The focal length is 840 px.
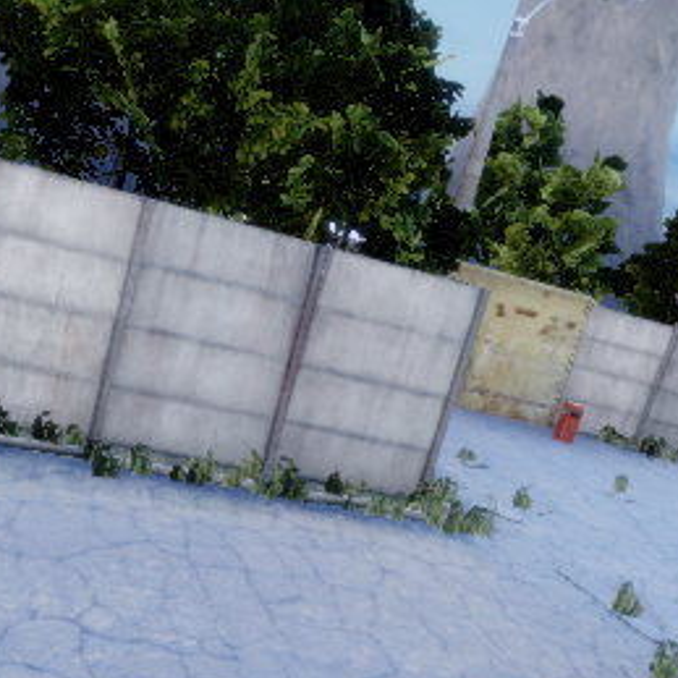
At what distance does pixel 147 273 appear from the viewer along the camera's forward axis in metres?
12.4

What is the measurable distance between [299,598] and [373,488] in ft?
15.2

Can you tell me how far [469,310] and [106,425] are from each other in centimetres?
606

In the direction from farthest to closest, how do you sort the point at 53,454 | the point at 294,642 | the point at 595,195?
the point at 595,195 → the point at 53,454 → the point at 294,642

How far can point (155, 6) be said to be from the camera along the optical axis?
16.3 metres

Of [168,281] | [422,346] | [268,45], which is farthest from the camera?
[268,45]

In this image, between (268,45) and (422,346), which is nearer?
(422,346)

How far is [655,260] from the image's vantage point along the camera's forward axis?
27.6 metres

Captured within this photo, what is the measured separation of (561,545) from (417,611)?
4976 mm

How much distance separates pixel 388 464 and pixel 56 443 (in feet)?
17.7

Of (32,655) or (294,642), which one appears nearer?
(32,655)

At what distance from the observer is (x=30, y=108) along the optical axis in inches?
613

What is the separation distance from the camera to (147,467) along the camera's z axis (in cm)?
1191

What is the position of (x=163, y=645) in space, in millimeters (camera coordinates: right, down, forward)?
(-1670, 2907, 7718)

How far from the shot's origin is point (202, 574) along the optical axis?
935 centimetres

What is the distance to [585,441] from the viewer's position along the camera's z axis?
2428cm

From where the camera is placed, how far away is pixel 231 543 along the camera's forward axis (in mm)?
10411

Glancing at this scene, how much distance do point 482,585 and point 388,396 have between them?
350 centimetres

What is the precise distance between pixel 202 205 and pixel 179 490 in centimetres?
625

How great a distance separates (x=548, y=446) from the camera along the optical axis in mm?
22052

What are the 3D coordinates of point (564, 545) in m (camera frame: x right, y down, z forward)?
(3.77, 3.53, 14.21)

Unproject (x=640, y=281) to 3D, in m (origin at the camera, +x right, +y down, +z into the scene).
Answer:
(9.91, -1.83, 28.41)

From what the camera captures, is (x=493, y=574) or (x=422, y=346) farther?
(x=422, y=346)
